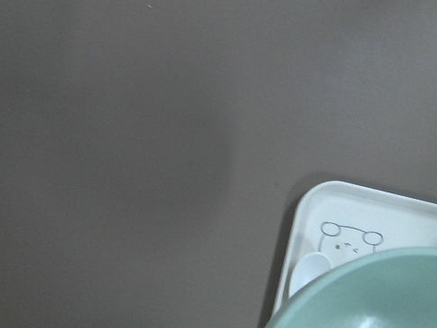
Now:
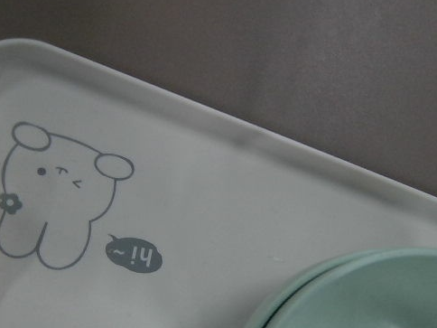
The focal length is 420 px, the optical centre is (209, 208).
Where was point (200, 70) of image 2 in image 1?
[409, 176]
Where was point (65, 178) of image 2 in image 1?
[349, 248]
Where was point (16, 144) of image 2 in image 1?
[323, 234]
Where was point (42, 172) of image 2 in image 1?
[338, 247]
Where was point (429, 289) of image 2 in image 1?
out of view
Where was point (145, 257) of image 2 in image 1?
hidden
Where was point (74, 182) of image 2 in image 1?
[354, 250]
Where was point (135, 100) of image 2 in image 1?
[380, 200]
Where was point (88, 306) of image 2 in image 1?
hidden
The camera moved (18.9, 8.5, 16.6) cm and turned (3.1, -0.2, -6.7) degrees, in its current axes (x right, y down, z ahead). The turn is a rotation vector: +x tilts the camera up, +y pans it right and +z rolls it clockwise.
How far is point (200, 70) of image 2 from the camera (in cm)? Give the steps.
Match in image 1: (409, 176)
Lens distortion: small
With the camera's turn undone = (409, 176) rotated by (-3.1, 0.2, 6.7) degrees = (412, 222)
Disparity in x = 412 - 200 = 212 px
Pixels from centre = 412 - 209 = 203 px
Depth = (focal length * move right - pixels from centre * move ahead) / disparity = (420 * 18.9 - 203 * 16.6) / 212 = (7938 - 3369.8) / 212 = 4568.2 / 212 = 21.5 cm
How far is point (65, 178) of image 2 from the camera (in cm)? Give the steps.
Match in image 1: (349, 248)
Lens distortion: small
With the camera's turn undone = (349, 248) rotated by (-3.1, 0.2, 6.7) degrees = (345, 287)
Disparity in x = 345 - 65 = 280 px
Pixels from centre = 345 - 209 = 136 px
Depth = (focal length * move right - pixels from centre * move ahead) / disparity = (420 * 18.9 - 136 * 16.6) / 280 = (7938 - 2257.6) / 280 = 5680.4 / 280 = 20.3 cm
